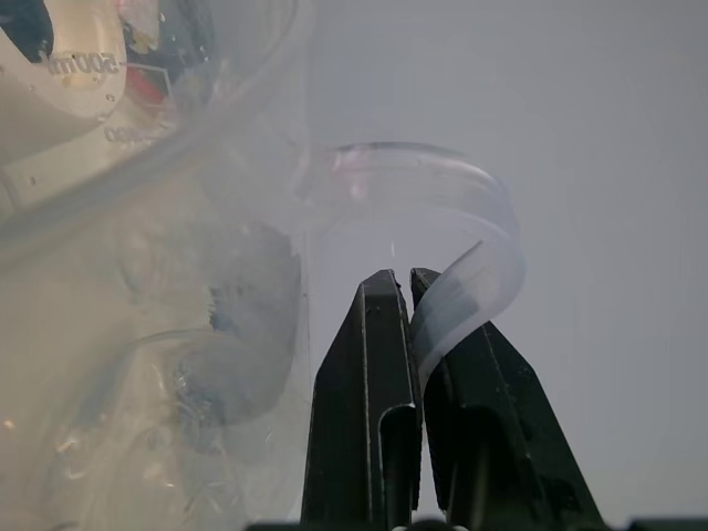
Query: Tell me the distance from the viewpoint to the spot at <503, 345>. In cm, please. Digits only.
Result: 7.0
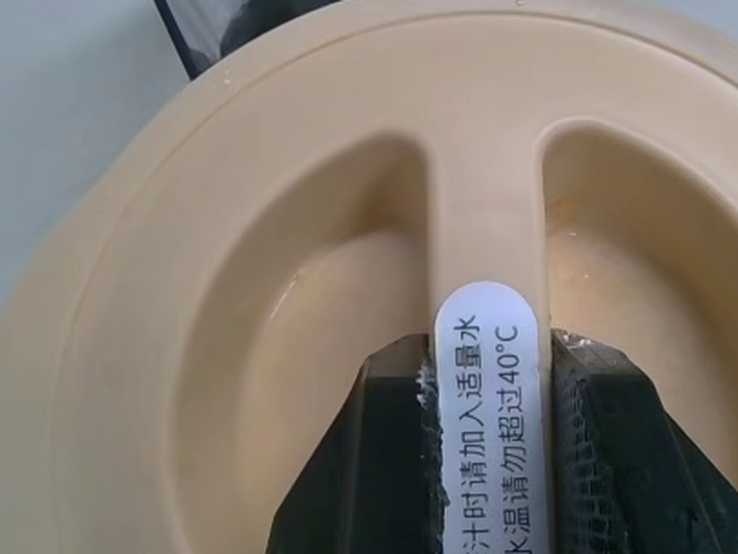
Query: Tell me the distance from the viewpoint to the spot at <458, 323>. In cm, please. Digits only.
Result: 9.0
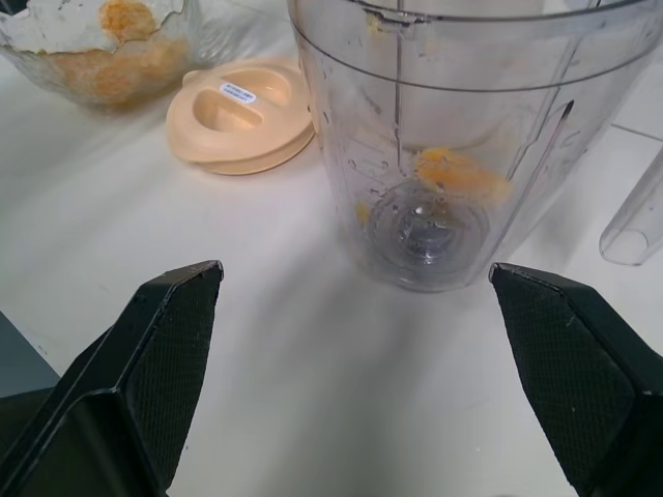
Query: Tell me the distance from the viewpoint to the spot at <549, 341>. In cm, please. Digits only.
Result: 7.7
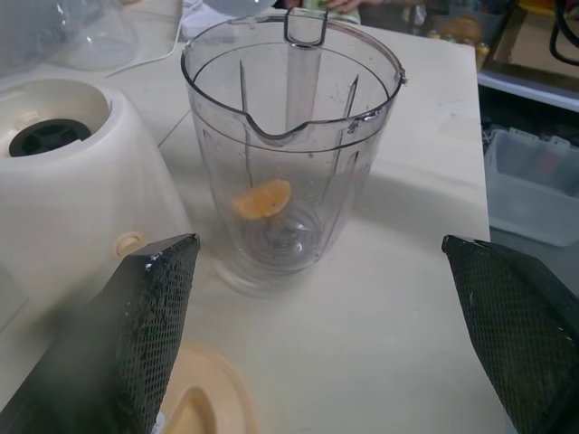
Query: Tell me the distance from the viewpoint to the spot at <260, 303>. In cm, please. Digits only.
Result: 29.9
